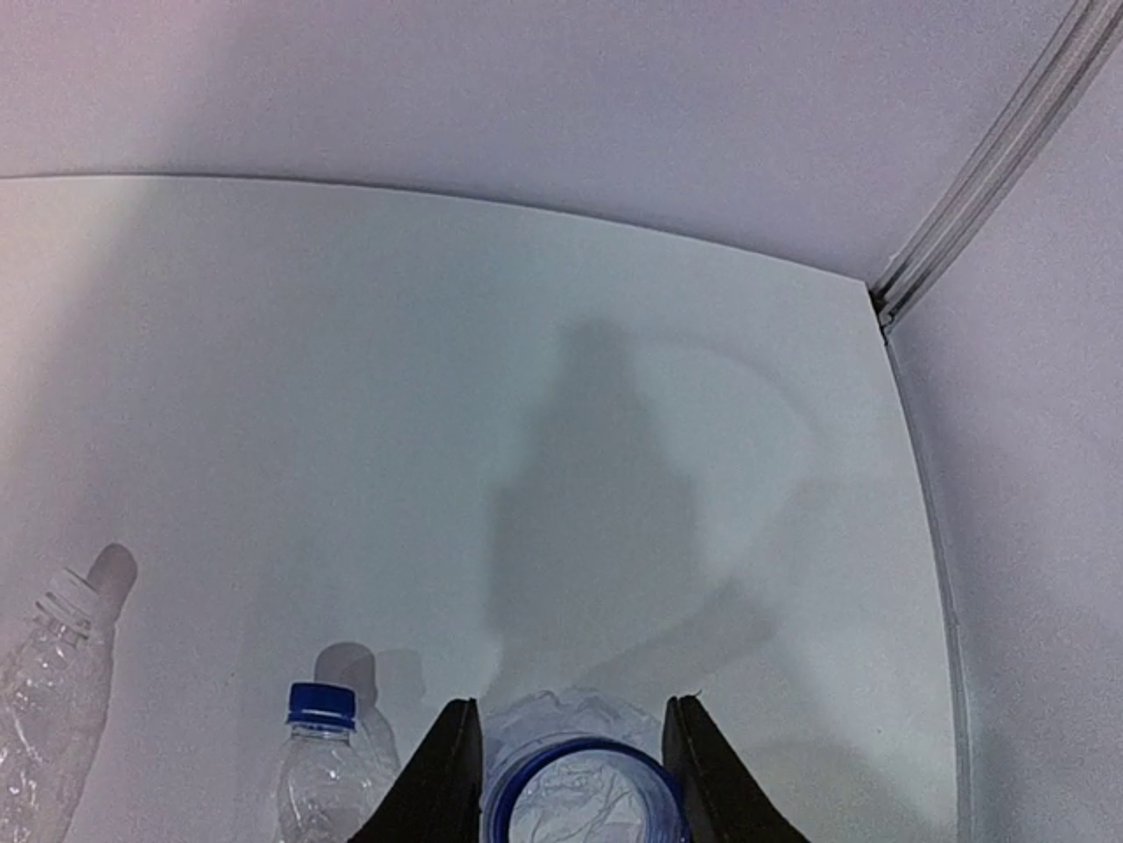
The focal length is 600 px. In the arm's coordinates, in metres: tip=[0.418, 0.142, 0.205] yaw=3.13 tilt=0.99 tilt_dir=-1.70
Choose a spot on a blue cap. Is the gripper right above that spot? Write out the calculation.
Blue cap: pixel (325, 706)
Spot straight below the gripper: (500, 739)
Offset right in the picture ≈ -0.078 m
Offset up in the picture ≈ 0.009 m
Picture right, in the arm's axes = (cos(yaw), sin(yaw)) = (cos(3.13), sin(3.13)) = (-1.000, 0.012)
Picture up, in the arm's axes = (-sin(yaw), cos(yaw)) = (-0.012, -1.000)
Move = offset right × picture right + offset up × picture up = -0.078 × (-1.000, 0.012) + 0.009 × (-0.012, -1.000) = (0.078, -0.010) m
Target = tip + move = (0.418, 0.142) + (0.078, -0.010) = (0.496, 0.132) m
Distance to move = √(0.078² + (-0.010)²) = 0.079 m
Lined up (within 0.02 m)? 0.079 ≥ 0.02, so no
